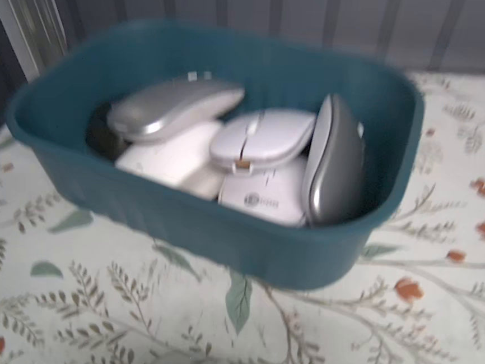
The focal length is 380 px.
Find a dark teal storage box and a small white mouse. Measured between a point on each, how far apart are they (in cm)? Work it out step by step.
Dark teal storage box: at (144, 52), depth ≈ 31.9 cm
Small white mouse: at (259, 141), depth ≈ 22.1 cm
Difference across the image ≈ 12.5 cm
Depth difference = 31.9 - 22.1 = 9.8 cm
Distance = √(difference across the image² + depth difference²) = √(12.5² + 9.8²) = 15.9 cm
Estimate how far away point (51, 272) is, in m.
0.241
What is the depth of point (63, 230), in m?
0.264
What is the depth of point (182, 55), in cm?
31.7
